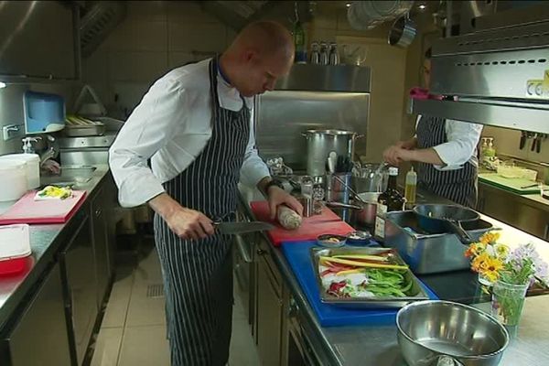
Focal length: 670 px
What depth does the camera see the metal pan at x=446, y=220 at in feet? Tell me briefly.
Its depth is about 6.6 ft.
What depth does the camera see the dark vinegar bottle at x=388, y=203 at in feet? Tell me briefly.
Its depth is about 7.7 ft.
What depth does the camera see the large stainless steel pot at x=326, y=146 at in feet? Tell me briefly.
Its depth is about 10.8 ft.
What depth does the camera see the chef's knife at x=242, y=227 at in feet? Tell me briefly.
Its depth is about 6.9 ft.
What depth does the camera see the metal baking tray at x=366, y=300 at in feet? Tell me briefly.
Its depth is about 5.6 ft.
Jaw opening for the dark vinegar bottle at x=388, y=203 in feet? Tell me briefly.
Somewhere near 0.3 ft.
